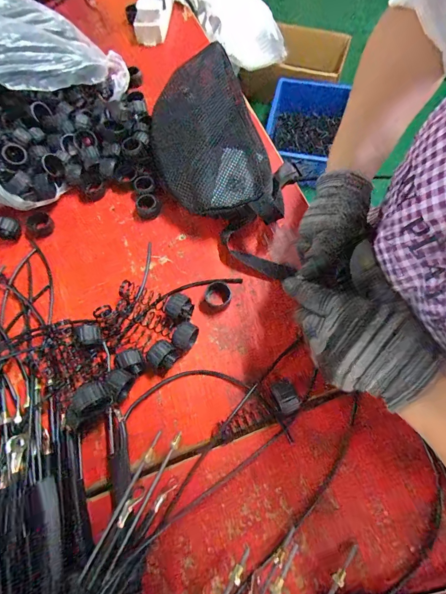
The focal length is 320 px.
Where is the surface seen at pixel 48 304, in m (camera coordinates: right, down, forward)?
(-0.216, 0.009, 0.393)

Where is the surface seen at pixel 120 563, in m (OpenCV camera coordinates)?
(-0.080, 0.208, 0.250)

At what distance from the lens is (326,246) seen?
0.29 m

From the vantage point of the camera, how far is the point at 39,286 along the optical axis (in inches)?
15.75

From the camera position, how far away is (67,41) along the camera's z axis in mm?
478

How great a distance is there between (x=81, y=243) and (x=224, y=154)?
0.22 m

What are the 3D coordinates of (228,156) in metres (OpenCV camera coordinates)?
(0.006, -0.177, 0.400)

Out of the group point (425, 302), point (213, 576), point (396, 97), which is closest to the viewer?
point (425, 302)

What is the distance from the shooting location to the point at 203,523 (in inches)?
11.69

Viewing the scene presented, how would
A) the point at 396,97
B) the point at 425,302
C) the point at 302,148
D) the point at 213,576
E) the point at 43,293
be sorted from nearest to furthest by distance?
the point at 425,302, the point at 213,576, the point at 396,97, the point at 43,293, the point at 302,148

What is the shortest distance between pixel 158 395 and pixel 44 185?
12.57 inches

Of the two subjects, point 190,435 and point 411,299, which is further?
point 190,435

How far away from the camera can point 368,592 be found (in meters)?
0.28

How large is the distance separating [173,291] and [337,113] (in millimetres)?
1474

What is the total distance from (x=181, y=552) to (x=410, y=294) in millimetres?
300

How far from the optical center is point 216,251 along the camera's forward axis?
418mm

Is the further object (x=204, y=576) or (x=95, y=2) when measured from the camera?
(x=95, y=2)

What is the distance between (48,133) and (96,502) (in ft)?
1.59

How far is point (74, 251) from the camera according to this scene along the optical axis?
0.42 metres

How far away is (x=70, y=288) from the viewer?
40.1 cm

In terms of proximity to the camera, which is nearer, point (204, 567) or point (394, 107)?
point (204, 567)

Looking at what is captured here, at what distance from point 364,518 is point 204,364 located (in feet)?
0.68

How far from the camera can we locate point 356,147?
313mm
